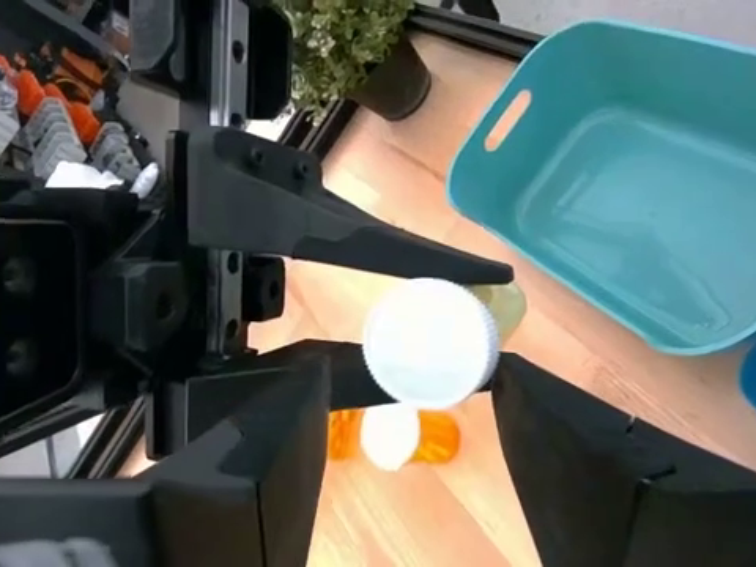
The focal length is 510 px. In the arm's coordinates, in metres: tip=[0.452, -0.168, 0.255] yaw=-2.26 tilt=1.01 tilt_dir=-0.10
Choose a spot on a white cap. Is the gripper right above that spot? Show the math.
White cap: pixel (429, 340)
Spot straight below the gripper: (408, 372)
Gap right in the picture ≈ 0.011 m
Gap up in the picture ≈ 0.003 m
Picture right, in the arm's axes = (cos(yaw), sin(yaw)) = (cos(-2.26), sin(-2.26)) = (-0.636, -0.772)
Picture up, in the arm's axes = (-sin(yaw), cos(yaw)) = (0.772, -0.636)
Move = gap right × picture right + gap up × picture up = 0.011 × (-0.636, -0.772) + 0.003 × (0.772, -0.636) = (-0.005, -0.010) m
Goal = tip + move = (0.452, -0.168) + (-0.005, -0.010) = (0.447, -0.178) m
Distance to move = √((-0.005)² + (-0.010)²) = 0.011 m
Lined up (within 0.02 m)? 0.011 < 0.02, so yes
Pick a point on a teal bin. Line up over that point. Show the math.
Teal bin: pixel (673, 205)
Spot straight below the gripper: (408, 372)
Gap right in the picture ≈ 0.032 m
Gap up in the picture ≈ 0.151 m
Picture right, in the arm's axes = (cos(yaw), sin(yaw)) = (cos(-2.26), sin(-2.26)) = (-0.636, -0.772)
Picture up, in the arm's axes = (-sin(yaw), cos(yaw)) = (0.772, -0.636)
Move = gap right × picture right + gap up × picture up = 0.032 × (-0.636, -0.772) + 0.151 × (0.772, -0.636) = (0.096, -0.121) m
Goal = tip + move = (0.452, -0.168) + (0.096, -0.121) = (0.548, -0.289) m
Distance to move = √(0.096² + (-0.121)²) = 0.154 m
Lined up before the move (within 0.02 m)? 0.154 ≥ 0.02, so no
